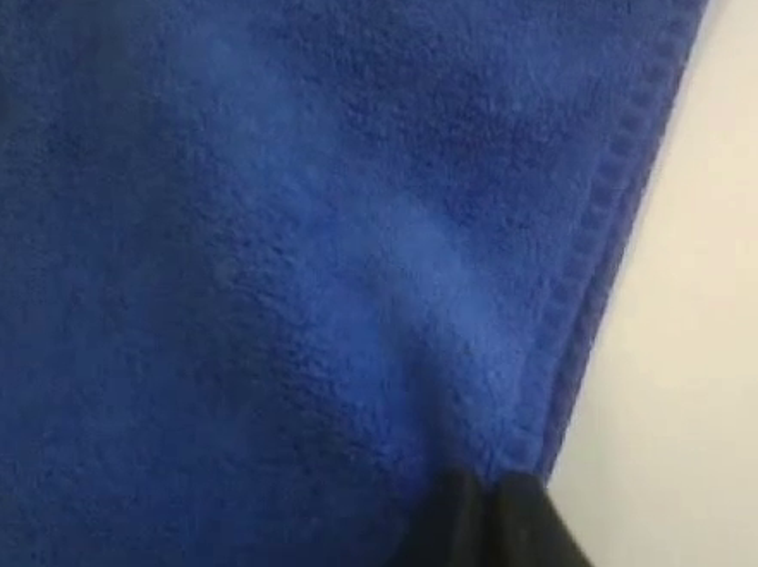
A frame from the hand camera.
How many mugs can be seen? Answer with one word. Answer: Zero
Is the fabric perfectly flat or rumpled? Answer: Slightly rumpled
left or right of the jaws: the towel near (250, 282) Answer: Left.
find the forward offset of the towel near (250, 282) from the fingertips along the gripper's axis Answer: Around 3.4 cm.
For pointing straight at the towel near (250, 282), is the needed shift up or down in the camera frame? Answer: Up.
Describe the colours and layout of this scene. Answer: Blue fills most of the view, from the left side across to a stitched edge that slants down on the right. Beyond that edge is a plain white or cream surface. Dark, blurry shapes that look like gripper tips show at the bottom.
